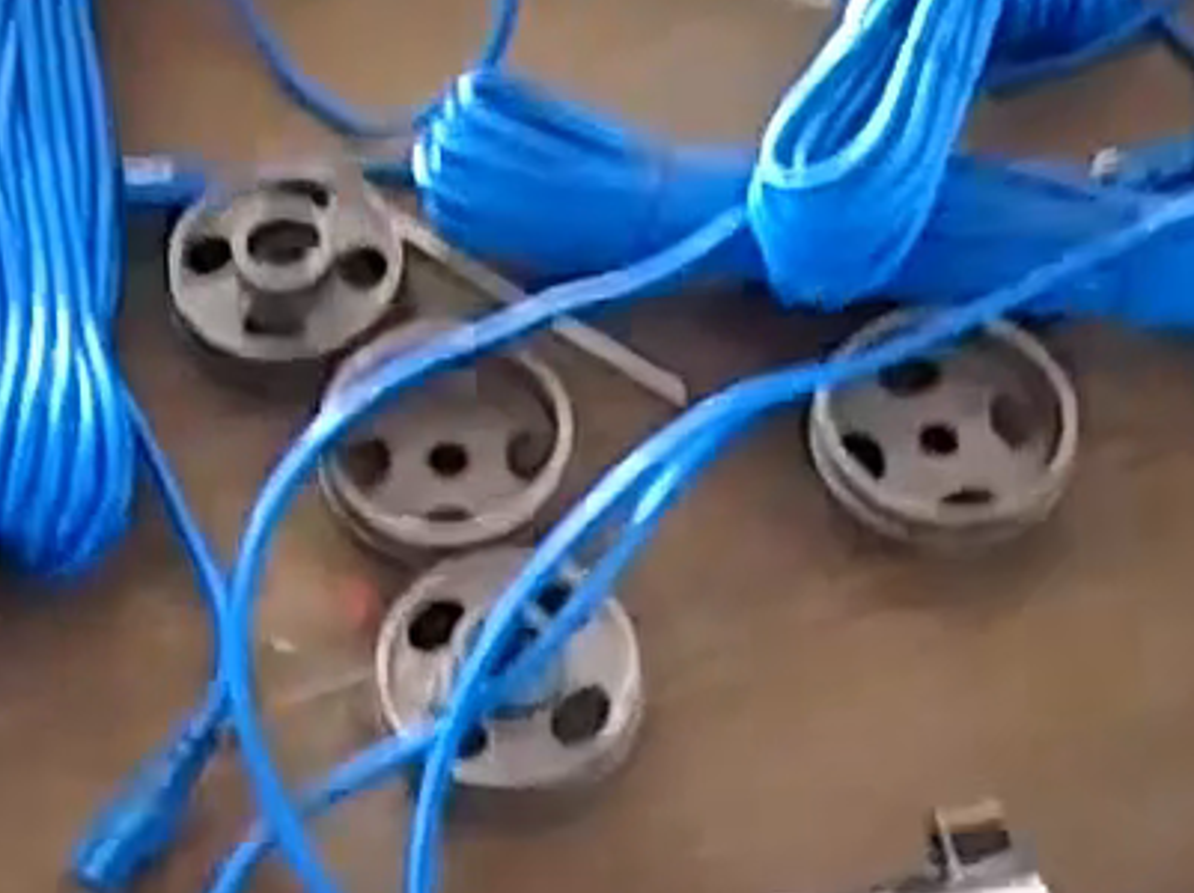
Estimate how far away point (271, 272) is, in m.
0.764
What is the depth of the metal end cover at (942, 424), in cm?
73.7
